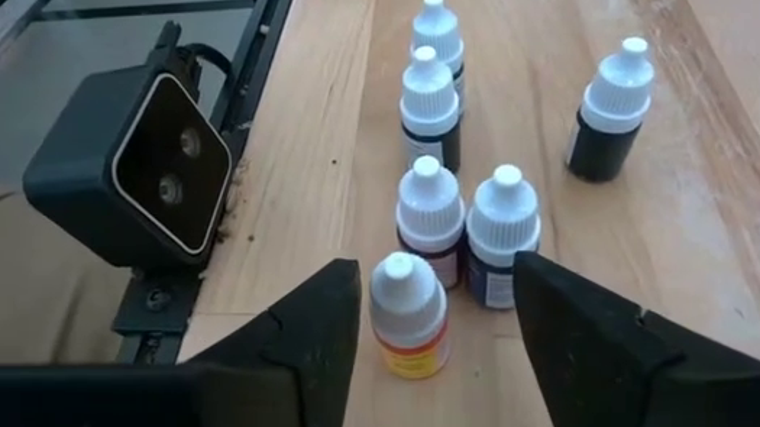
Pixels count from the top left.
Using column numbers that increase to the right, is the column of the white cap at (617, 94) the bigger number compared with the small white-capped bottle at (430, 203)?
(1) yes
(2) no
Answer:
(1) yes
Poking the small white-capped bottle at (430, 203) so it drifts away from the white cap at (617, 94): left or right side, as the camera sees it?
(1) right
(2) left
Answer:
(1) right
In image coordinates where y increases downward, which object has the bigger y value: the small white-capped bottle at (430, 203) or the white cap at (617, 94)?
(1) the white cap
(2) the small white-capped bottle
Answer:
(2) the small white-capped bottle
